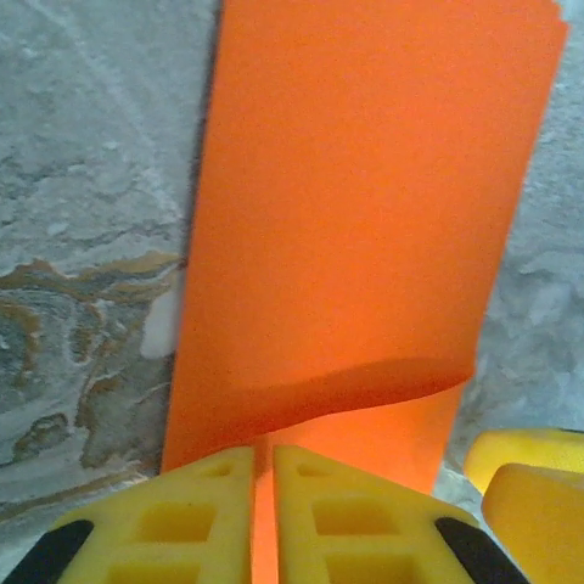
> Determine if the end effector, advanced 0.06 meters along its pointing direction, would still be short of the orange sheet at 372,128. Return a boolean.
False
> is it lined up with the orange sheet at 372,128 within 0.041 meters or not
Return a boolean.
False
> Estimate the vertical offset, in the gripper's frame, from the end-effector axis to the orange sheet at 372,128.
0.060 meters up
